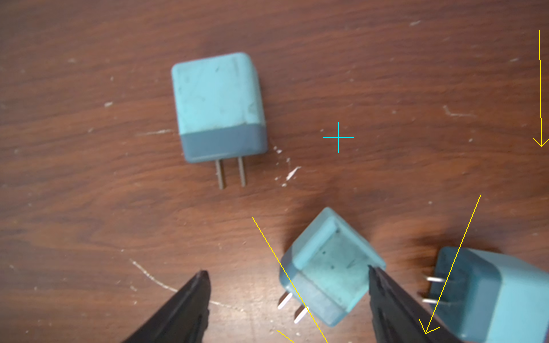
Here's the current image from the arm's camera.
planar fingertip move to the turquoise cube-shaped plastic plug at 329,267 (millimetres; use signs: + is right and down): [+22, -1]
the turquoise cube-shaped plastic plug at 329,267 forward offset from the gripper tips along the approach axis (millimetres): 8
